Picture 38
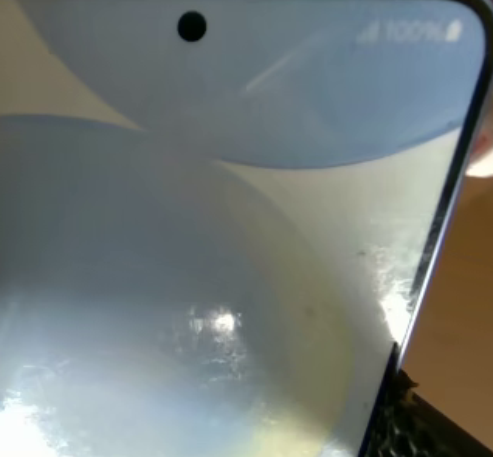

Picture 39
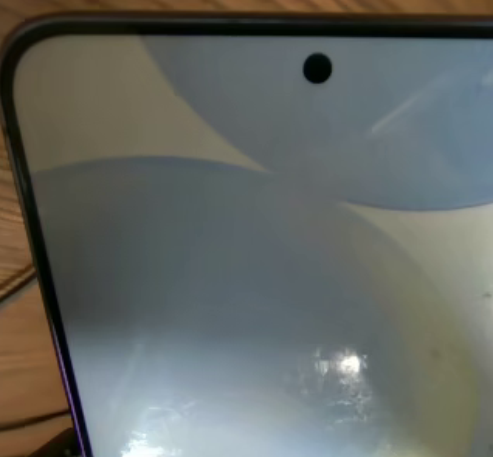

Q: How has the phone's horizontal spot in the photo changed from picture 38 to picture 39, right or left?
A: Right.
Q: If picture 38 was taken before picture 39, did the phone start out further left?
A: Yes.
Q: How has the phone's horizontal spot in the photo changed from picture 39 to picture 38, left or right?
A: Left.
